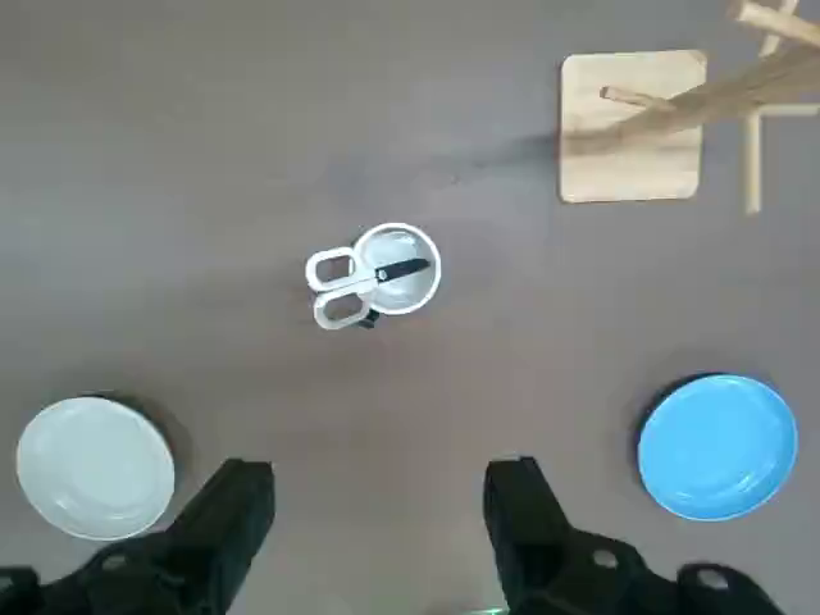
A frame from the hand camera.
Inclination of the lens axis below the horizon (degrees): 79°
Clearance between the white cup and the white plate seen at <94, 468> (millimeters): 281 mm
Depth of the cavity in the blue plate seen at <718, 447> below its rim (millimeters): 19 mm
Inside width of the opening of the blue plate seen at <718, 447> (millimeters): 184 mm
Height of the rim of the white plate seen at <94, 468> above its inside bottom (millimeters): 14 mm
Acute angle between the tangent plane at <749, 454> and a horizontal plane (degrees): 10°
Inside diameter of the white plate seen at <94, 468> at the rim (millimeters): 187 mm
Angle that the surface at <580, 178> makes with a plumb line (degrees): 89°
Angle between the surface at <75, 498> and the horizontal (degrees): 8°
